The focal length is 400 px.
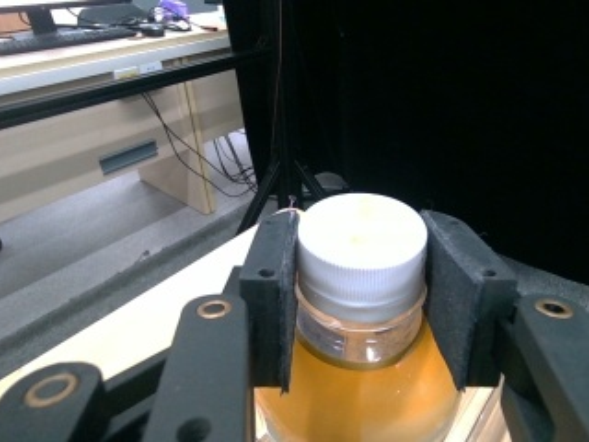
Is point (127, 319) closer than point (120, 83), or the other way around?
point (127, 319)

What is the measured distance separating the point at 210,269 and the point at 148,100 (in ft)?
3.508

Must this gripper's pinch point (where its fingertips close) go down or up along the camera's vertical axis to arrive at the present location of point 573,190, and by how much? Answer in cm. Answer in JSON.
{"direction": "up", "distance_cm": 9.6}

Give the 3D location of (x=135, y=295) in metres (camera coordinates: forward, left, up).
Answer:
(1.423, 0.552, -0.260)

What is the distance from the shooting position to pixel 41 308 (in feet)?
4.584

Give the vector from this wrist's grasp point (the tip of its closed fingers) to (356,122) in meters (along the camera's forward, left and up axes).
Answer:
(1.421, -0.224, 0.388)

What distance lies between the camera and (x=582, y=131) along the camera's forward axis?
1.026 metres

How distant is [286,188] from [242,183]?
0.409 m

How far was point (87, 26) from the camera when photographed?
1602 millimetres

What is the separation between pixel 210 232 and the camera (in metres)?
1.717

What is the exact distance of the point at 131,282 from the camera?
147.8cm

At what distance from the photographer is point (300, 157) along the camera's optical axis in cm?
162.8

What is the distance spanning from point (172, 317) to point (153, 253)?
1.195m

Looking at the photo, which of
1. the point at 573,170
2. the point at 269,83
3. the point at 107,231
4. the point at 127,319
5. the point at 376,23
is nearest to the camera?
the point at 127,319

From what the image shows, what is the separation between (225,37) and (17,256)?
119.7 cm

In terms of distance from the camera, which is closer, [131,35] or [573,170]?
[573,170]

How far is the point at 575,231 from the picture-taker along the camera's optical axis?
1156mm

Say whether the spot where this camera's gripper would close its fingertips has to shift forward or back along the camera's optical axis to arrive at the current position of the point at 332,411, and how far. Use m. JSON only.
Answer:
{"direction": "back", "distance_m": 0.029}

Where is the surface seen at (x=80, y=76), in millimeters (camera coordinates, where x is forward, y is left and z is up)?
(1247, 650, 440)

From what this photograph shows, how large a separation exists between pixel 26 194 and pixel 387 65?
1.235 m

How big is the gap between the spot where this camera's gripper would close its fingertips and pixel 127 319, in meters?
0.463

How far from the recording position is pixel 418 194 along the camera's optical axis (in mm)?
1490

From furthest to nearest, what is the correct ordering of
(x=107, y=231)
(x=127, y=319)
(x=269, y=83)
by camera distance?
1. (x=107, y=231)
2. (x=269, y=83)
3. (x=127, y=319)

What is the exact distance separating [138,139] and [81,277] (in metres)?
0.553

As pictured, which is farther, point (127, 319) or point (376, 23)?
point (376, 23)

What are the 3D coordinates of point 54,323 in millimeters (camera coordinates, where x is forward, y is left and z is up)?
(1336, 778, -332)

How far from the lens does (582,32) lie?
0.930 m
